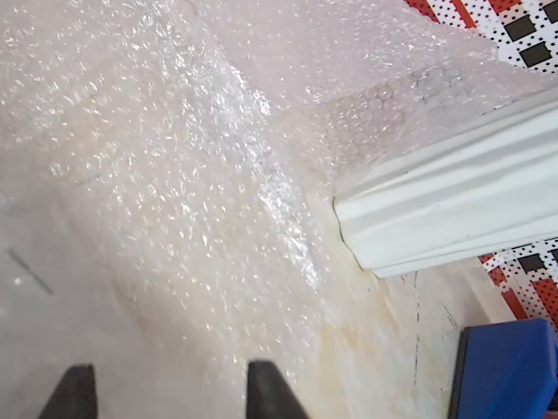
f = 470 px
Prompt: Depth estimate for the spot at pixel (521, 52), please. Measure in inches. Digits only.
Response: 21.4

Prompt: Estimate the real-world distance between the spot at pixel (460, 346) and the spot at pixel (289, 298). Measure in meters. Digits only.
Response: 0.248

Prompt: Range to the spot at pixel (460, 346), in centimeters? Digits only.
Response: 50.2

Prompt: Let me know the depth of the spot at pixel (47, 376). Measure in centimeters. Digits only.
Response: 17.5

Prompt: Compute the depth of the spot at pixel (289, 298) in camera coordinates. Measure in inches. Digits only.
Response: 12.4

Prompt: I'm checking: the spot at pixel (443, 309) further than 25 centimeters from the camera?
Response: Yes

